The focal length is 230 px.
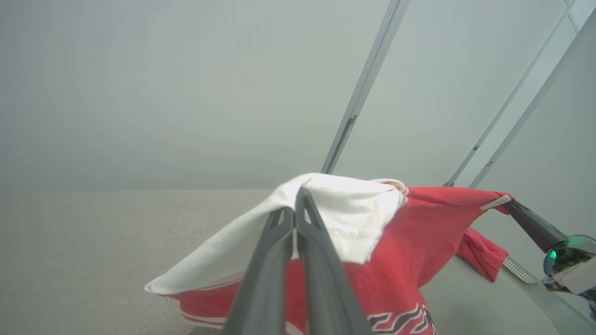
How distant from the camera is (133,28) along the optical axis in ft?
1.492

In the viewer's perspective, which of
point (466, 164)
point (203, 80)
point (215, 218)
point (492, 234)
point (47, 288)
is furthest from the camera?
point (466, 164)

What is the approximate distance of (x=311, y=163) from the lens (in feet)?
2.855

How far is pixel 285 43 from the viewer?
595 mm

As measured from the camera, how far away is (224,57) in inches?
21.91

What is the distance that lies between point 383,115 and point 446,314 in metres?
0.712

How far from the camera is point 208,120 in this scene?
626mm

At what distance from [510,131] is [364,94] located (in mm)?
920

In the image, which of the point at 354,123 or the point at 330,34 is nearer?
the point at 330,34

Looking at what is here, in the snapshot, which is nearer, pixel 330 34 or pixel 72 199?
pixel 72 199

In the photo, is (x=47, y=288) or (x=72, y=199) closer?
(x=47, y=288)

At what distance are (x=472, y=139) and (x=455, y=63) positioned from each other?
56.5cm

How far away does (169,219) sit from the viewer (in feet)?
1.090

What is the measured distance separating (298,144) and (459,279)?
1.877ft

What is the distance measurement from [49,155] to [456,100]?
141.3 centimetres

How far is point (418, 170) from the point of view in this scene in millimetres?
1204

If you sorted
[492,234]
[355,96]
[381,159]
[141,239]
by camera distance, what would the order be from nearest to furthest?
[141,239] < [355,96] < [381,159] < [492,234]

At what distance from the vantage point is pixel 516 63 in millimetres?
1032

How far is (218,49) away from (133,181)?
0.429 metres

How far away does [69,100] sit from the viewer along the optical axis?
475mm

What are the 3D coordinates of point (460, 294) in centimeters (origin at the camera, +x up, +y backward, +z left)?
(-20.2, -38.4, -28.0)

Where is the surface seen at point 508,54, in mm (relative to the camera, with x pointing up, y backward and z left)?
(549, -972, -936)

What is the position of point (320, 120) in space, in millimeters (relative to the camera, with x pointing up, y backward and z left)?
(195, -778, -75)
